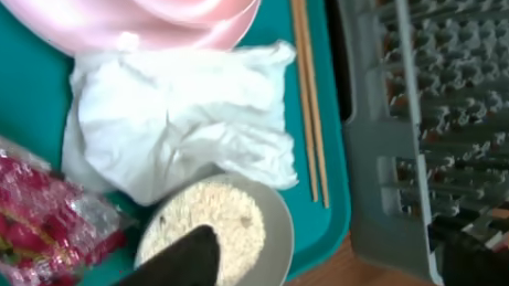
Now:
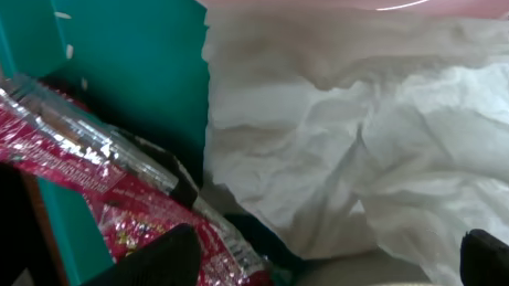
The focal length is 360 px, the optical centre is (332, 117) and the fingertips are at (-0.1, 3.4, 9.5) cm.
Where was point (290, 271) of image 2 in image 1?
[138, 219]
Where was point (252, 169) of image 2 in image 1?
[106, 148]
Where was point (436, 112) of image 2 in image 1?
[206, 102]
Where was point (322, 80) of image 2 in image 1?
[144, 88]
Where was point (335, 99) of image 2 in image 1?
[152, 99]
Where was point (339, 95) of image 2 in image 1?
[154, 96]
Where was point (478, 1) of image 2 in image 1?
[216, 43]
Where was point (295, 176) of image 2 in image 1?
[135, 147]
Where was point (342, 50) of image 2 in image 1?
[155, 70]
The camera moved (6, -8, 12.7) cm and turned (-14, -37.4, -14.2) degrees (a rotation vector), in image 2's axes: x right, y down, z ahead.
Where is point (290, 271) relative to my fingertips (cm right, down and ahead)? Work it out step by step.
In image 1: (138, 219)
Lens distortion: small
With the camera's turn undone = (138, 219) rotated by (14, 37.4, 14.2) degrees = (384, 104)
Shift in y = 104 − 271 = -167 px
Pixels from centre = 104 − 117 = -13 px
Depth = (focal length × move down − pixels from centre × move ahead) ÷ shift = (360 × (-8) − (-13) × 12.7) ÷ (-167) = (-2880 − (-165.1)) ÷ (-167) = -2714.9 ÷ (-167) = 16.3 cm
Right of the camera = (x − centre x) × depth ÷ focal length = (290 − 332) × 16.3 ÷ 360 = -1.9 cm
Down from the camera = (y − centre y) × depth ÷ focal length = (271 − 117) × 16.3 ÷ 360 = 7.0 cm
From the fingertips = (right, down, depth) − fingertips = (-1.9, 7.0, 16.3) − (-0.1, 3.4, 9.5) = (-1.8, 3.6, 6.8) cm
Would the fingertips close on that exact spot? no
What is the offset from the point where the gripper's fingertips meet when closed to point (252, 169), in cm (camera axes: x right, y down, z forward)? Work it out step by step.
In image 1: (106, 148)
Lens distortion: small
With the camera's turn undone = (106, 148) rotated by (14, 37.4, 14.2) degrees = (372, 37)
Shift in y = 37 − 169 = -132 px
Pixels from centre = 37 − 117 = -80 px
Depth = (focal length × move down − pixels from centre × move ahead) ÷ shift = (360 × (-8) − (-80) × 12.7) ÷ (-132) = (-2880 − (-1016)) ÷ (-132) = -1864 ÷ (-132) = 14.1 cm
Right of the camera = (x − centre x) × depth ÷ focal length = (252 − 332) × 14.1 ÷ 360 = -3.1 cm
Down from the camera = (y − centre y) × depth ÷ focal length = (169 − 117) × 14.1 ÷ 360 = 2.0 cm
From the fingertips = (right, down, depth) − fingertips = (-3.1, 2.0, 14.1) − (-0.1, 3.4, 9.5) = (-3.0, -1.4, 4.6) cm
Would the fingertips close on that exact spot? no
